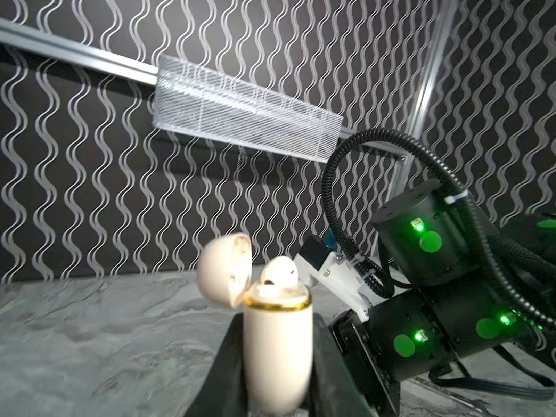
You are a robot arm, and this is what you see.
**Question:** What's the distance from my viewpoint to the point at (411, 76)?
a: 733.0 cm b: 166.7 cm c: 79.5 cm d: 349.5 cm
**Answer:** c

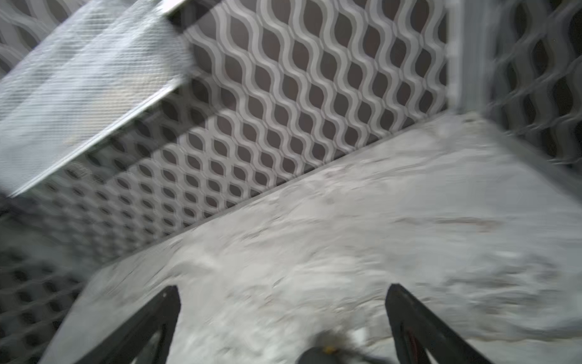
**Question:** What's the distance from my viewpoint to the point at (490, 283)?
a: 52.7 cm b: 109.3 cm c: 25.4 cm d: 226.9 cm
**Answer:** c

